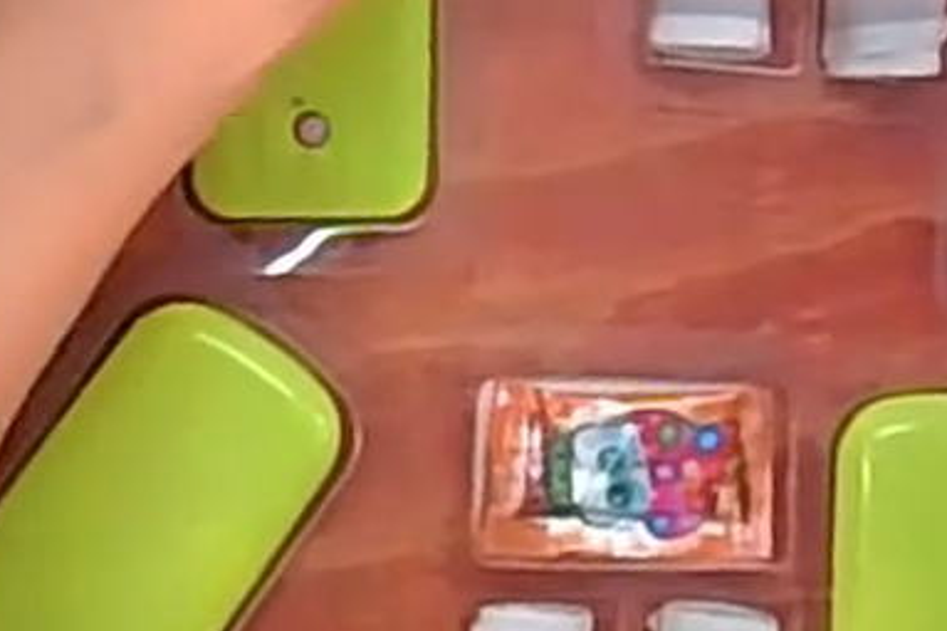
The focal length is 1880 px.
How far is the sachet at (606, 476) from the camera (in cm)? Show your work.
Opposite edges: (470, 474), (779, 478)
True span ≈ 5.6 cm
Span in pixels = sqrt((779 - 470)^2 + (478 - 474)^2) = 309 px
Depth = focal length * true span / span in pixels = 1880 * 5.6 / 309 = 34.1 cm
